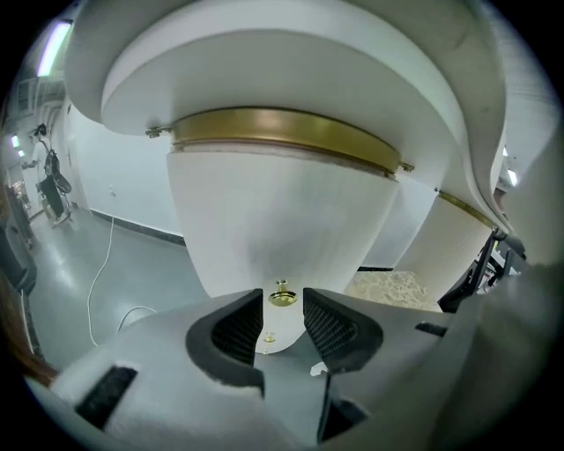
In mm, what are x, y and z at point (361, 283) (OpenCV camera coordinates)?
(235, 174, 336)

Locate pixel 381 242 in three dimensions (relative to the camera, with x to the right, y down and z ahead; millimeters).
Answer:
(642, 121, 736)

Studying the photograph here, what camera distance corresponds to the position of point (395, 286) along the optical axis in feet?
1.03

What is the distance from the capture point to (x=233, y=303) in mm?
73

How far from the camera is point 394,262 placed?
2.628 ft

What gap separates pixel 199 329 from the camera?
45mm

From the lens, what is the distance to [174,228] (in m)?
0.85

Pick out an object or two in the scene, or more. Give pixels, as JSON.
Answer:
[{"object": "brass knob", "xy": [283, 297]}]

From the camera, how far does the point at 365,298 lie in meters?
0.29

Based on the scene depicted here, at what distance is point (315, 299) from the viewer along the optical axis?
0.269 feet

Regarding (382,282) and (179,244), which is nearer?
(382,282)

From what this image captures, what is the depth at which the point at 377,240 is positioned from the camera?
0.73 m

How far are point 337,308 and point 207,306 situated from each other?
7.4cm

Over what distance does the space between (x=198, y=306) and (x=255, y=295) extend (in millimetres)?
39

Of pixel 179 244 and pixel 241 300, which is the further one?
pixel 179 244

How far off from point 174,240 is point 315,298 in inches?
47.84

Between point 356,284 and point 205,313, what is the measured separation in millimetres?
397
